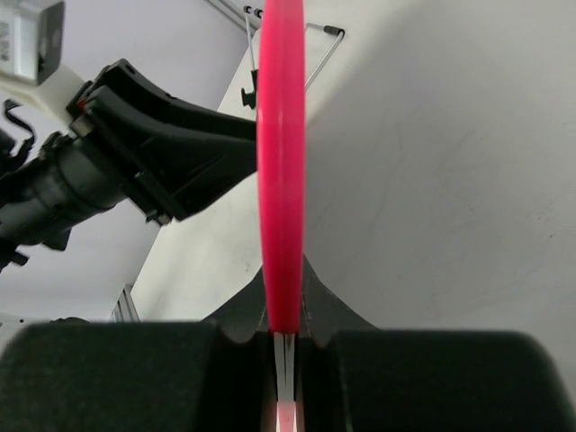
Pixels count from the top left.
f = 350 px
closest to cam between point (122, 262) and point (358, 103)? Answer in JSON.
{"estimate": "point (358, 103)"}
closest to cam between point (144, 262) and point (364, 249)? Answer in JSON.
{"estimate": "point (364, 249)"}
closest to cam between point (409, 193) and point (271, 279)? Answer in JSON.
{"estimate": "point (271, 279)"}
Depth reading at point (382, 176) in mm? Answer in JSON.
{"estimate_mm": 308}
Point (382, 176) to point (144, 262), how far in mm? Answer in JSON.
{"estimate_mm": 729}
Based on this photo, what's the distance between point (409, 193) and point (122, 262) in mm? Answer in JSON.
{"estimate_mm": 764}
